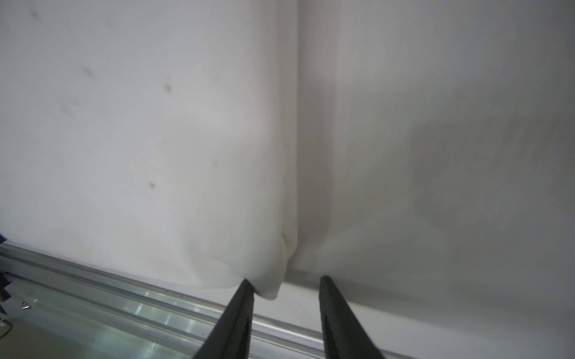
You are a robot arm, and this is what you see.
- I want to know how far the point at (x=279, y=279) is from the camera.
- Approx. 10.1cm
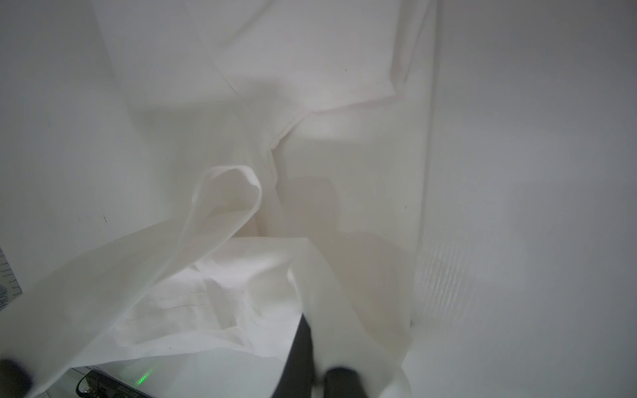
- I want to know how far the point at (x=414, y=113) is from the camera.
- Approx. 14.0cm
